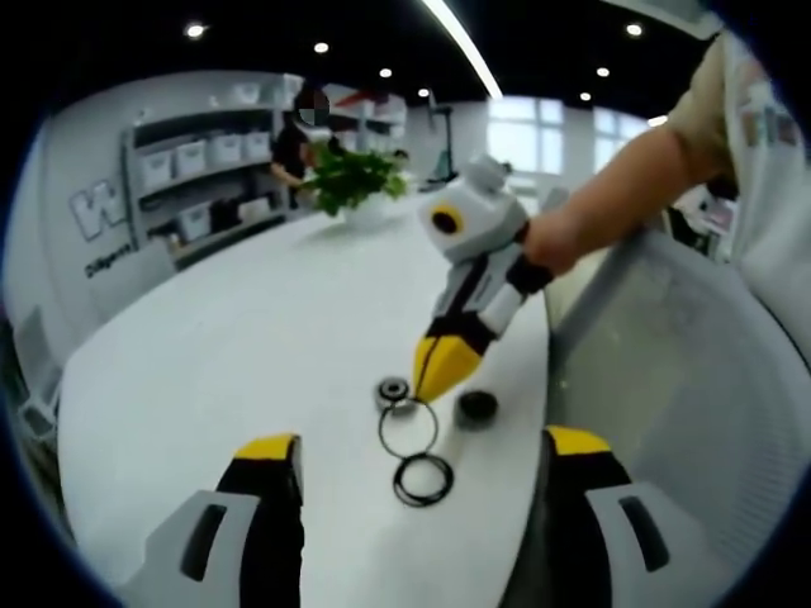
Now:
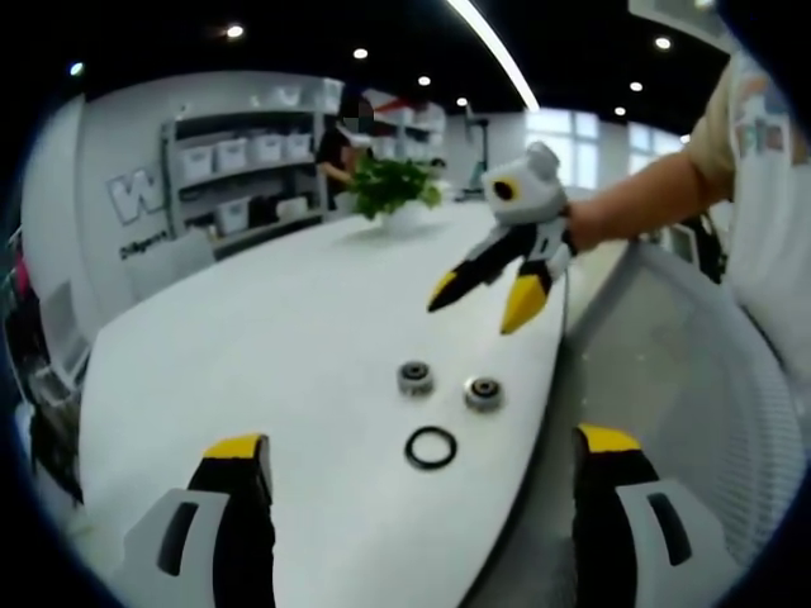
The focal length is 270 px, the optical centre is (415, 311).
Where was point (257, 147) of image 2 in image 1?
[216, 149]
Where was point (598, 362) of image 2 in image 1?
[594, 360]
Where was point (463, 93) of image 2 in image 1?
[424, 83]
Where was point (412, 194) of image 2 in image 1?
[375, 186]
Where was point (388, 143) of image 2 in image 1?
[349, 137]
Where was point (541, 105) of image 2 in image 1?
[505, 93]
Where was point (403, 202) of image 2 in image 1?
[366, 195]
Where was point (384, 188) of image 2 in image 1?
[346, 181]
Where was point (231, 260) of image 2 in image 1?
[195, 269]
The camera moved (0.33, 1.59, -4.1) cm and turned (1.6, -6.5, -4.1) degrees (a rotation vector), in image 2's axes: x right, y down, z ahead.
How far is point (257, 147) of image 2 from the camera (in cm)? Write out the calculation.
Match in image 1: (216, 149)
Lens distortion: too large to triangulate
Depth ≈ 159.6 cm
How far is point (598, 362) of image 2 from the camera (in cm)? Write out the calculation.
Match in image 1: (594, 360)
Lens distortion: too large to triangulate
Depth ≈ 27.1 cm
